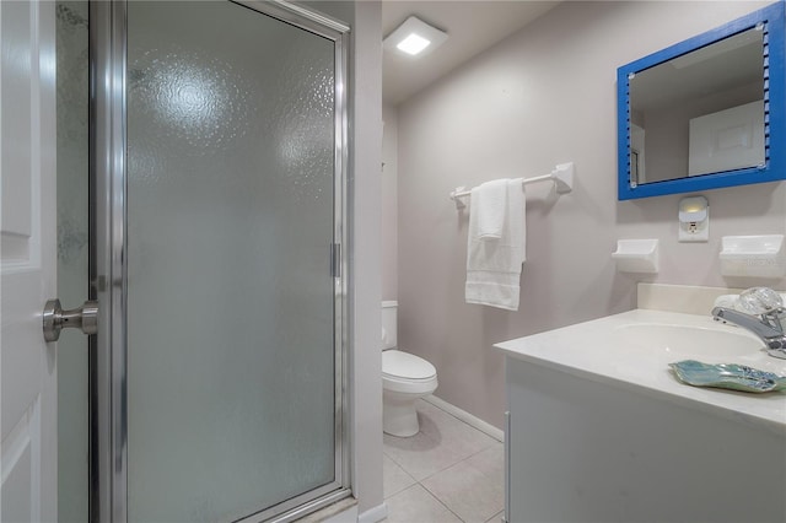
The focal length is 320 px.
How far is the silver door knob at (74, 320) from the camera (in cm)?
50.8
